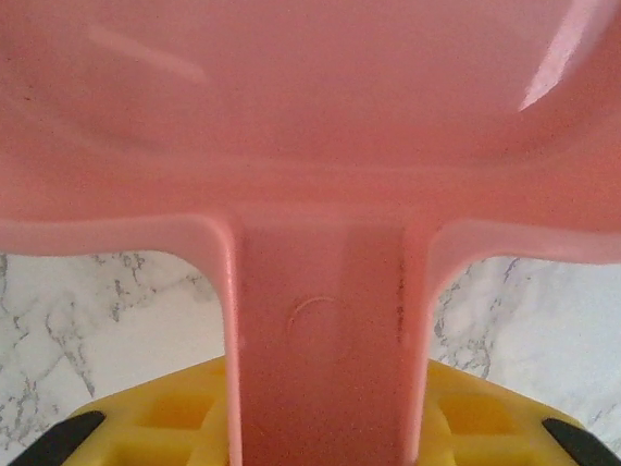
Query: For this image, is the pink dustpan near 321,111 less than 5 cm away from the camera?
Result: nope
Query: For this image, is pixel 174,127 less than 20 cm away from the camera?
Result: yep
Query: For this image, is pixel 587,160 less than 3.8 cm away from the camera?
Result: nope
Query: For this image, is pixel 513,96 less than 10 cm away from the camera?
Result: yep
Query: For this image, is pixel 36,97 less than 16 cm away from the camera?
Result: yep
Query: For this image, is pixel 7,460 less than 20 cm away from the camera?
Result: yep
